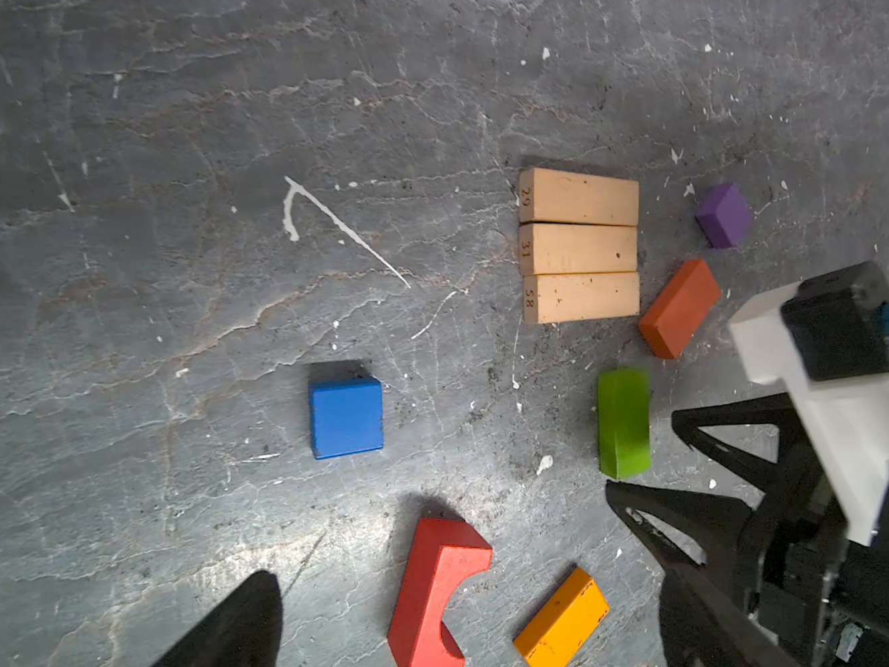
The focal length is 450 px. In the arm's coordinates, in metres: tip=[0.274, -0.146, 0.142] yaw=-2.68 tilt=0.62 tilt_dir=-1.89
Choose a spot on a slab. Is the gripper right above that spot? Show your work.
Slab: at (679, 307)
Going straight down, the gripper lands at: (349, 453)
Offset right in the image: about 0.210 m
Offset up in the image: about 0.062 m
Image right, in the arm's axes = (cos(yaw), sin(yaw)) = (cos(-2.68), sin(-2.68)) = (-0.895, -0.445)
Image up, in the arm's axes = (-sin(yaw), cos(yaw)) = (0.445, -0.895)
Move = offset right * image right + offset up * image up = 0.210 * (-0.895, -0.445) + 0.062 * (0.445, -0.895) = (-0.160, -0.149) m
Target = tip + move = (0.274, -0.146) + (-0.160, -0.149) = (0.114, -0.295) m
Distance to move = sqrt((-0.160)^2 + (-0.149)^2) = 0.219 m
Lined up (within 0.02 m)? 0.219 >= 0.02, so no
